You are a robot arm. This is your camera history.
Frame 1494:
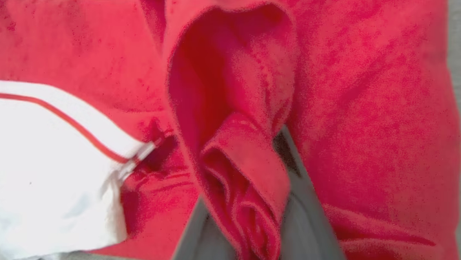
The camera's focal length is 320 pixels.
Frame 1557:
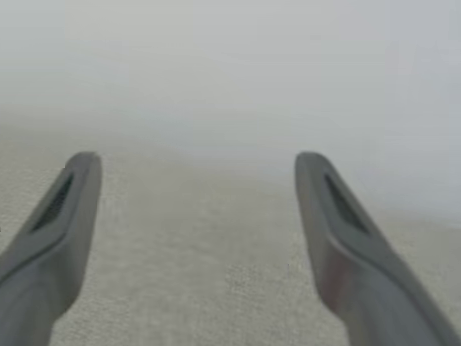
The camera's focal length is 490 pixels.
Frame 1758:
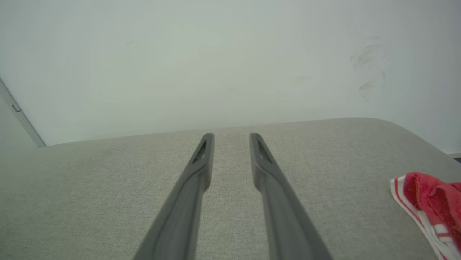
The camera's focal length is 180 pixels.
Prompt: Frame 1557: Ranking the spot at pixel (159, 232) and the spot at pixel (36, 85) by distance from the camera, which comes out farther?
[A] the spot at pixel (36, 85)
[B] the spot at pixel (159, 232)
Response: A

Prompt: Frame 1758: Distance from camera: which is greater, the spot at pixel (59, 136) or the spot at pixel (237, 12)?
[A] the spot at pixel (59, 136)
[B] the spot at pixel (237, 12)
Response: A

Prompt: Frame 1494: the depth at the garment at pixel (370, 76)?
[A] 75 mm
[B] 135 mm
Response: B

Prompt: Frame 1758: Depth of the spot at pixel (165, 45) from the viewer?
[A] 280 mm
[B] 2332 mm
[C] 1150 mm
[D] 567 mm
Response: D

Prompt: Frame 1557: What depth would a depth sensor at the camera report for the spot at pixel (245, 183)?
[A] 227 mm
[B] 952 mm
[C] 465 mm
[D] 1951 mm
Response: C

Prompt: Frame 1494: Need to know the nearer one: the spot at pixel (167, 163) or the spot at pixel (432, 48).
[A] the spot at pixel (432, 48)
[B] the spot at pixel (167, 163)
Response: A

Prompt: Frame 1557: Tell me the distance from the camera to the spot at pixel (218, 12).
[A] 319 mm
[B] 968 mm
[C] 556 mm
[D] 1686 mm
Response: C

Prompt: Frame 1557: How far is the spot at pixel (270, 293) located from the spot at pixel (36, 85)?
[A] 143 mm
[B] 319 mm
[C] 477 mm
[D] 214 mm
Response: C

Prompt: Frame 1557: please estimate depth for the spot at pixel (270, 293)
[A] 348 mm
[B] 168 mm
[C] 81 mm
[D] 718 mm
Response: A

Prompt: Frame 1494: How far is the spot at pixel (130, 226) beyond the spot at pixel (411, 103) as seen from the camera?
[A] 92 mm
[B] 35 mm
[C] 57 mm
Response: C

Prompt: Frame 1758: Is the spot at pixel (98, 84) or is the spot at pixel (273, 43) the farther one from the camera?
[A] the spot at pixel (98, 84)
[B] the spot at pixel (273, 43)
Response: A

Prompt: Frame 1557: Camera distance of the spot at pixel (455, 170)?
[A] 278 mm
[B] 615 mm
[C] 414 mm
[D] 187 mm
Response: B

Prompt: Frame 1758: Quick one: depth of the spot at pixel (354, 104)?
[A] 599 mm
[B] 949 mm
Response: A

